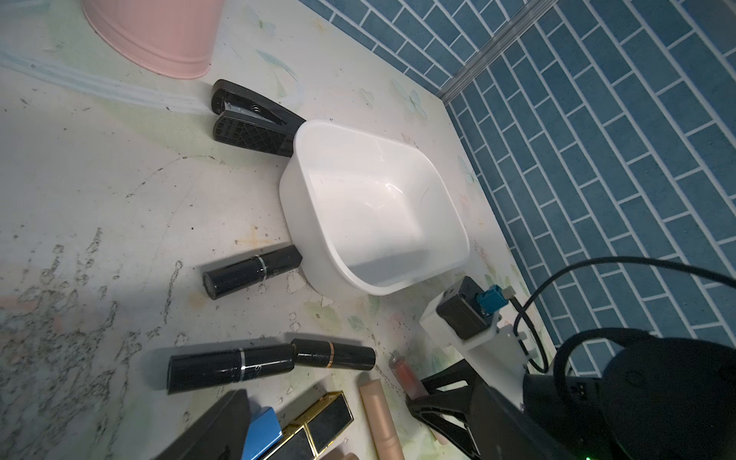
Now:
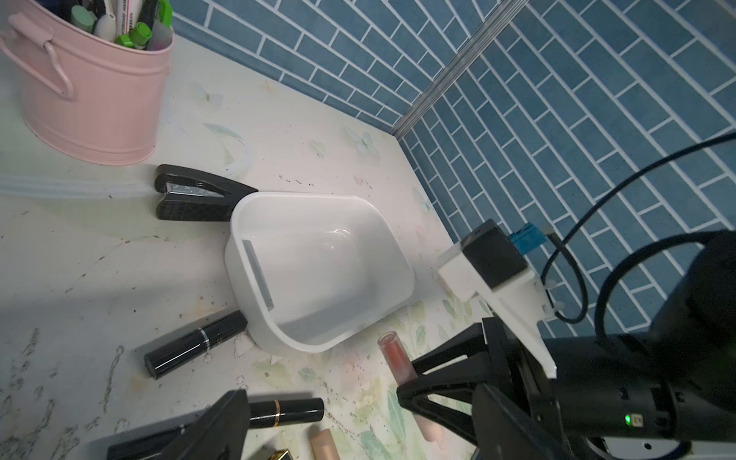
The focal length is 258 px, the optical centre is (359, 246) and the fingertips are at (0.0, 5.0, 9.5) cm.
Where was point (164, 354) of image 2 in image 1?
[224, 274]
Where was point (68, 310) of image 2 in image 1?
[130, 215]
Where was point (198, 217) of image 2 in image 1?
[253, 144]
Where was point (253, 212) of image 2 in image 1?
[315, 142]
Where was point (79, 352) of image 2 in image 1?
[140, 259]
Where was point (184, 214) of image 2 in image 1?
[240, 137]
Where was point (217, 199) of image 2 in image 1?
[274, 125]
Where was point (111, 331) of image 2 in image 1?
[170, 244]
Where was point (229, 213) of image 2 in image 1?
[286, 142]
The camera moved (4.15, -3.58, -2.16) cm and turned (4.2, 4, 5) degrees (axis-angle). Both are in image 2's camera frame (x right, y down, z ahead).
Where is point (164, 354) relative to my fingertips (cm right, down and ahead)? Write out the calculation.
Same point in image 1: (224, 274)
Lens distortion: small, but non-square pixels can throw off triangulation
Depth ≈ 19.6 cm
Right of the camera ≈ -14.9 cm
Down from the camera ≈ 7.6 cm
Offset = (right, down, depth) − fingertips = (-14.9, 7.6, 19.6) − (0.0, 5.0, 9.5) = (-14.9, 2.6, 10.1) cm
Between the fingers? no
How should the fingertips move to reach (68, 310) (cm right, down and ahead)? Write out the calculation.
Same point in image 1: (130, 215)
Lens distortion: small, but non-square pixels can throw off triangulation
Depth ≈ 18.6 cm
Right of the camera ≈ -21.1 cm
Down from the camera ≈ 4.3 cm
Offset = (right, down, depth) − fingertips = (-21.1, 4.3, 18.6) − (0.0, 5.0, 9.5) = (-21.1, -0.7, 9.1) cm
Between the fingers? no
